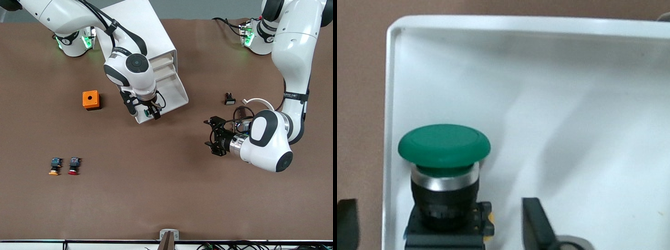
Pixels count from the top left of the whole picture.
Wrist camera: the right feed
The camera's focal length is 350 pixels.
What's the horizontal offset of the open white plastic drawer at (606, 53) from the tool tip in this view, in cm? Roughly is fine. 7cm right
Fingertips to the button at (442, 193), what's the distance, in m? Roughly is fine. 0.04m
